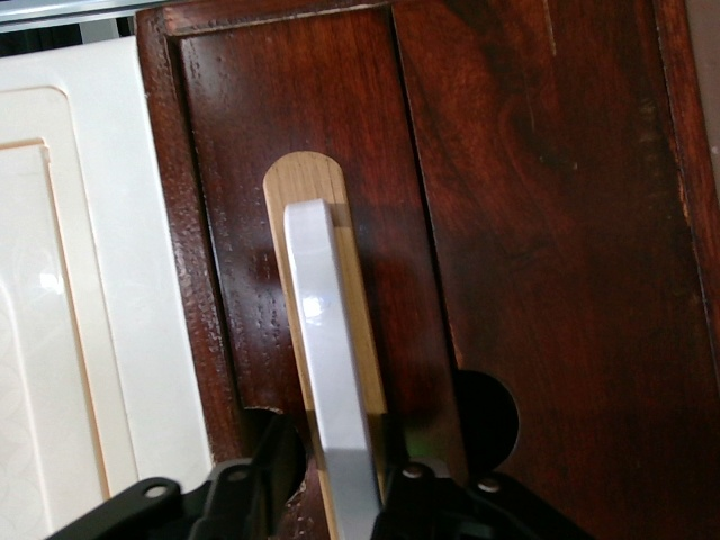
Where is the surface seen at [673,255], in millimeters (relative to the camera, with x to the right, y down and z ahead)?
(116, -8, 162)

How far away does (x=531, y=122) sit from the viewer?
16.0cm

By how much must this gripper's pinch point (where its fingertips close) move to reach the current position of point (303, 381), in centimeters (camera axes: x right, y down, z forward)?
(-1.0, -1.4, -0.4)

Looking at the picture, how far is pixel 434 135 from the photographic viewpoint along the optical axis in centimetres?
16.0

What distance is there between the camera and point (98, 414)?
16.5 centimetres

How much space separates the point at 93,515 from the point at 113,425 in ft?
0.251

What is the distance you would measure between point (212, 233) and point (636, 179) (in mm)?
158

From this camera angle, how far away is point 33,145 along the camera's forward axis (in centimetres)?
16.1

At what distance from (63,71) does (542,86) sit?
17.7cm

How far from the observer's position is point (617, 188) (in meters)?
0.161

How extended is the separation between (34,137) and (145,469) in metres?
0.131

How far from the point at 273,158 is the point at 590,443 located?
160 millimetres

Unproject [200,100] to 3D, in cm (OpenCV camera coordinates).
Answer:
(-6.0, -6.5, 16.0)

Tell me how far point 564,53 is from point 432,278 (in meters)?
0.096

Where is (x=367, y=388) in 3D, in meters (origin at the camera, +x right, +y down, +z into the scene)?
(0.001, 0.039, 0.151)

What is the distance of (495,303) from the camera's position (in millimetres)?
163

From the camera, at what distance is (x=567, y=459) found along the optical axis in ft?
0.539

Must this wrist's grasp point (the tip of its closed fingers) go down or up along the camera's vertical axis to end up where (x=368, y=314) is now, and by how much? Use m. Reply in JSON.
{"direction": "up", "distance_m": 0.038}

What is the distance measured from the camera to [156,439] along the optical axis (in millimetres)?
165

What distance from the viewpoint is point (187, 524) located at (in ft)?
0.334

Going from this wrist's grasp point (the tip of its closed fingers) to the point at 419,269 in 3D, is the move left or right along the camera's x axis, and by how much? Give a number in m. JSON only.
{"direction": "right", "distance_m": 0.033}

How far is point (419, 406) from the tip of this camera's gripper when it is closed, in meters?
0.033
